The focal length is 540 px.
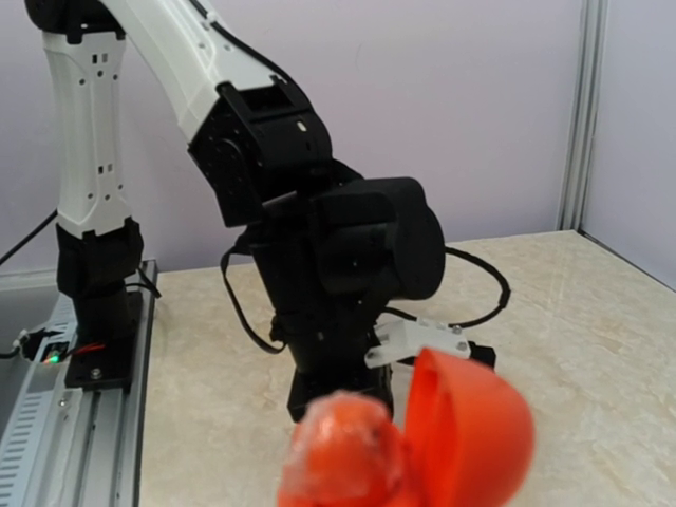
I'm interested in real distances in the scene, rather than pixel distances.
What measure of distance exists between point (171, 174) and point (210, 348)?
0.305 metres

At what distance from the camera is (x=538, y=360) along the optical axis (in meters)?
0.555

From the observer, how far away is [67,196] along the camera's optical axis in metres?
0.497

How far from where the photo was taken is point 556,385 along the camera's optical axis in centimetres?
51.4

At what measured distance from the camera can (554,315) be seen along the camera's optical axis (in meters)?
0.643

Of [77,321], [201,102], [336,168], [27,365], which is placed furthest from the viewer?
[77,321]

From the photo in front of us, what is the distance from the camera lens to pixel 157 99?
721mm

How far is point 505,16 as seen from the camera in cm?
79.0

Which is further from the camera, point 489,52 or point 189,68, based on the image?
point 489,52

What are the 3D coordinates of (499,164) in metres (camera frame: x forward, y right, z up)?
(0.893, 0.285, 0.153)

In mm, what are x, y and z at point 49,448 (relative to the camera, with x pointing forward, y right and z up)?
(425, -249, -171)

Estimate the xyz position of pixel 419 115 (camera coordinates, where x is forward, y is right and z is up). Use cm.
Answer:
(82.2, 13.6, 21.6)

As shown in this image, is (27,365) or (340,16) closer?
(27,365)

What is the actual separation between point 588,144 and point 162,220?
73.5 cm

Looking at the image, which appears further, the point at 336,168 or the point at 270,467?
the point at 270,467

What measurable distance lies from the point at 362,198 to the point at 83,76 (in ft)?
0.967

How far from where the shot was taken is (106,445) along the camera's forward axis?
1.432ft

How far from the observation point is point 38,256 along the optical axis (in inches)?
29.77

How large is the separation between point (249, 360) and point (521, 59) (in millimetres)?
642

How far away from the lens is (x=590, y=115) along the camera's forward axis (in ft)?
2.866

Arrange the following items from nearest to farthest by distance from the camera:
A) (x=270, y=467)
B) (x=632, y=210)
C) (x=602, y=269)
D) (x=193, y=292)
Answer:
(x=270, y=467)
(x=193, y=292)
(x=602, y=269)
(x=632, y=210)

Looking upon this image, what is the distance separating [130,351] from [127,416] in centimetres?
10.0

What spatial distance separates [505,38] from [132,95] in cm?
57.7
